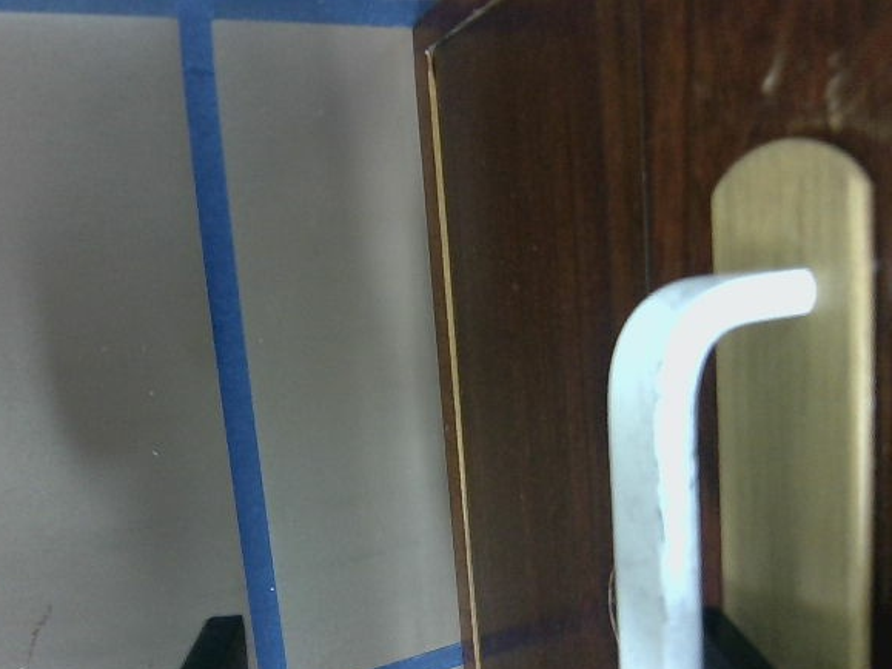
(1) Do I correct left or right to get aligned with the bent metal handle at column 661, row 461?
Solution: Right
